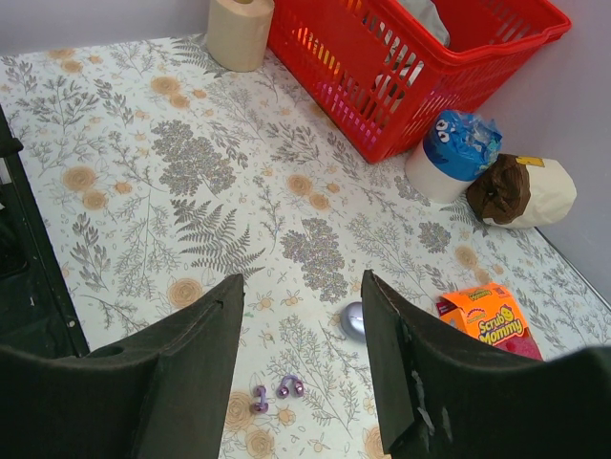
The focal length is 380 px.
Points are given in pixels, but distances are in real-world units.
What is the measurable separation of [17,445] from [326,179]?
1.900 feet

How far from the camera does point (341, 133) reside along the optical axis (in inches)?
26.16

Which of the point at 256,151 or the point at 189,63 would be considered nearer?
the point at 256,151

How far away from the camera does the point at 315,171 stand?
604mm

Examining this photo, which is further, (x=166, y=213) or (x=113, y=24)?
(x=113, y=24)

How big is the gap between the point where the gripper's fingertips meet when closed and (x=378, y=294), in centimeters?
3.9

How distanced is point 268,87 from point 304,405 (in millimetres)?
528

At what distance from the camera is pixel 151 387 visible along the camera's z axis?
2.42 inches

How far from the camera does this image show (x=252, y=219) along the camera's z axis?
530mm

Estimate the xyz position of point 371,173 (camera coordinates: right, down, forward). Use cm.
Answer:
(11.2, -10.1, 63.5)

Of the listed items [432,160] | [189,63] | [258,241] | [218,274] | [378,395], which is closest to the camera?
[378,395]

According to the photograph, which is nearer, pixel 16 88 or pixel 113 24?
pixel 16 88

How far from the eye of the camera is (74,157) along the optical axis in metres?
0.507

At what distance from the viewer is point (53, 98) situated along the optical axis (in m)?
0.548

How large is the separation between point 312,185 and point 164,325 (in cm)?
50.8

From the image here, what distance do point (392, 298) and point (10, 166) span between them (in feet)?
1.814

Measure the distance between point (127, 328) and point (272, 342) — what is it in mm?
166

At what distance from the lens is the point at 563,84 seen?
1.950ft

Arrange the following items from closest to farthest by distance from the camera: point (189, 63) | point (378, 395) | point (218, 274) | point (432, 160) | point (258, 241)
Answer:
1. point (378, 395)
2. point (218, 274)
3. point (258, 241)
4. point (432, 160)
5. point (189, 63)

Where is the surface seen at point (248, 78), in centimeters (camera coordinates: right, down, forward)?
(-10.3, -27.9, 67.5)

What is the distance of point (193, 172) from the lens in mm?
544

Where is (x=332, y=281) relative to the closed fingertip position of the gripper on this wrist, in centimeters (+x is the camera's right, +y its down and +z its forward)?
(3.8, 4.6, 36.5)

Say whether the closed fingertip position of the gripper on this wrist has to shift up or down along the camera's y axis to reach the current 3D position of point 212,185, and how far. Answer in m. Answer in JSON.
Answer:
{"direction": "up", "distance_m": 0.089}

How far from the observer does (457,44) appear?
689 millimetres

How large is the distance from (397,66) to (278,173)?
22.8 cm

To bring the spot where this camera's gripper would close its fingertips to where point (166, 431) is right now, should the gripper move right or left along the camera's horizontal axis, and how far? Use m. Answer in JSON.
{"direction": "left", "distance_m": 0.025}

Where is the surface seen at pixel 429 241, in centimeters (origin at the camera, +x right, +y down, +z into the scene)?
(19.5, 1.2, 59.3)
